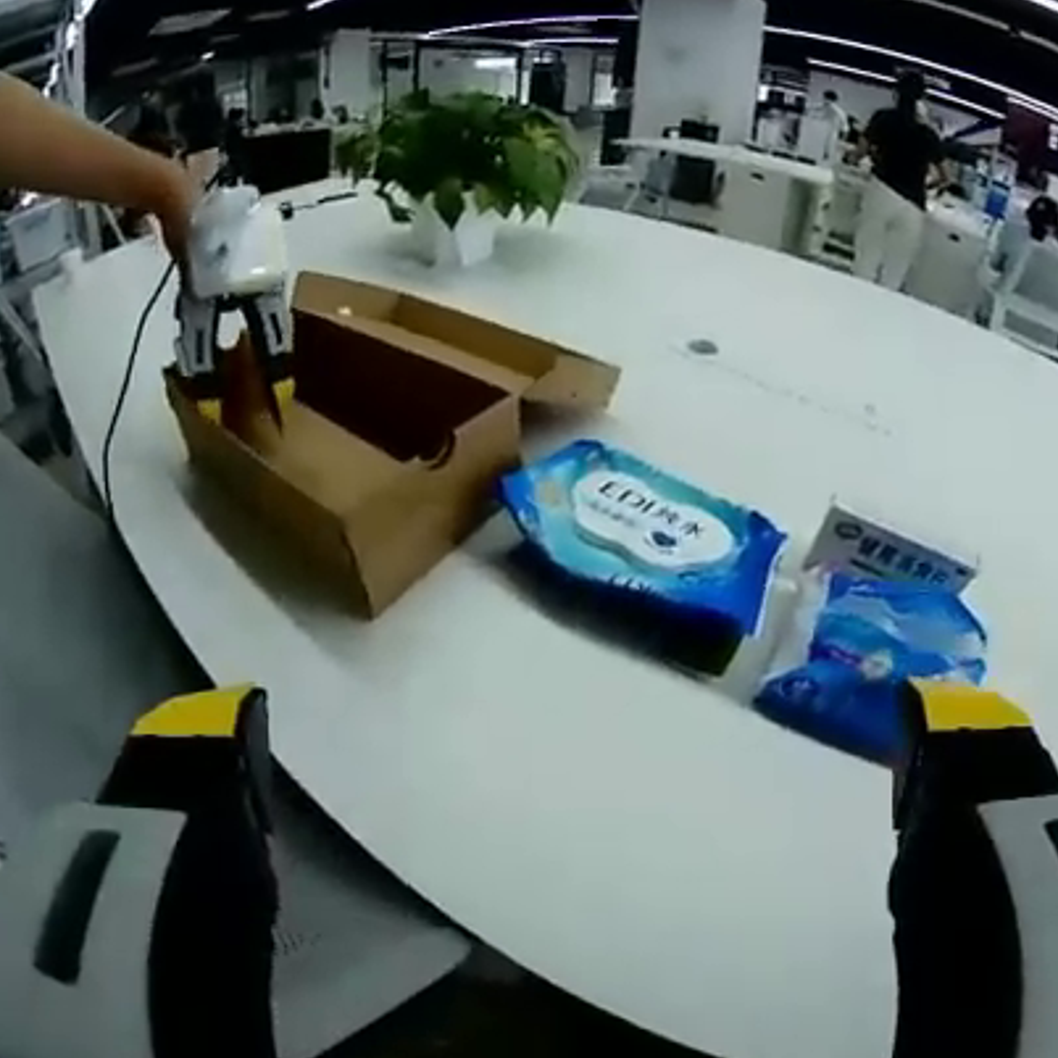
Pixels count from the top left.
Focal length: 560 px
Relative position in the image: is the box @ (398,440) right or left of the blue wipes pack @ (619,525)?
left
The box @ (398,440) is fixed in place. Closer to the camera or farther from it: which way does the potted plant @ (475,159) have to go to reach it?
closer
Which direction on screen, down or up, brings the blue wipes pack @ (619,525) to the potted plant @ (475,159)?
up
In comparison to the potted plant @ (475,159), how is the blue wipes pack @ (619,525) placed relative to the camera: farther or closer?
closer
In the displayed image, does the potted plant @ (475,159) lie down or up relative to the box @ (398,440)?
up
